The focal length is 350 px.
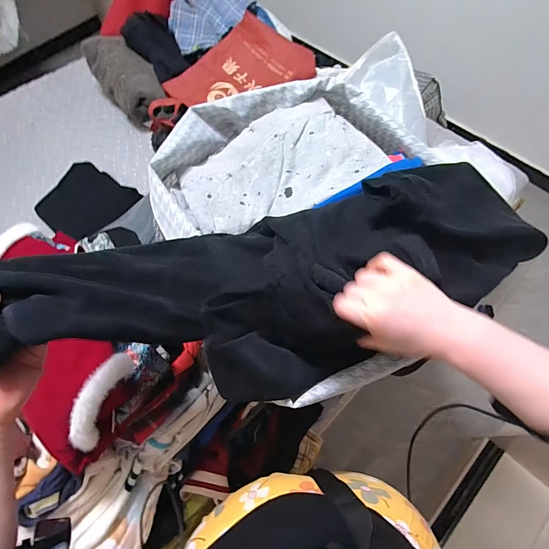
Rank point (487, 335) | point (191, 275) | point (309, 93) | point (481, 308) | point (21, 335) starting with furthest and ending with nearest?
point (481, 308) > point (309, 93) > point (191, 275) > point (487, 335) > point (21, 335)

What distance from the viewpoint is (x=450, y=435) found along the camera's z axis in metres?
1.438

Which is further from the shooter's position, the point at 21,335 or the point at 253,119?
the point at 253,119

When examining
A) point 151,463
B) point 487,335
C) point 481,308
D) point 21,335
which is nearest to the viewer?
point 21,335

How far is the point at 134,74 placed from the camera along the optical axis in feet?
4.354

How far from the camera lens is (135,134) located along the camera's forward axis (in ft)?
4.518

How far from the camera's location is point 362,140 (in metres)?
0.630

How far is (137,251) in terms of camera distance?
1.487ft

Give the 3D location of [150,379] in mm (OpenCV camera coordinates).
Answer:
(-192, 163, 528)

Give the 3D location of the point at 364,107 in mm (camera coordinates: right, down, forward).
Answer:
(159, -294, 648)

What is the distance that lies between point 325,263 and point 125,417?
1.264ft

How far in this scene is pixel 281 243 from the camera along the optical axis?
1.709 ft

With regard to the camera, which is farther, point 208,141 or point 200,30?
point 200,30

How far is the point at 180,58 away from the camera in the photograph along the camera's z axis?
1288 millimetres

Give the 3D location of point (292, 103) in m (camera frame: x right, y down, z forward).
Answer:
(0.034, -0.320, 0.685)

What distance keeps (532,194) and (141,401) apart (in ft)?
7.094

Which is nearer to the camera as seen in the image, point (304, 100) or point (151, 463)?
point (151, 463)

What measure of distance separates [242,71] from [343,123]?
2.301 ft

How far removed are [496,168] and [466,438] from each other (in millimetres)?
1019

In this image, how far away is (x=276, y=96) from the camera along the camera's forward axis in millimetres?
682

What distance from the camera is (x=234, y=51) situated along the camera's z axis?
1193mm

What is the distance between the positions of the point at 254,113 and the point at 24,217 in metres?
0.988

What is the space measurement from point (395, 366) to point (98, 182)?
1.206 meters
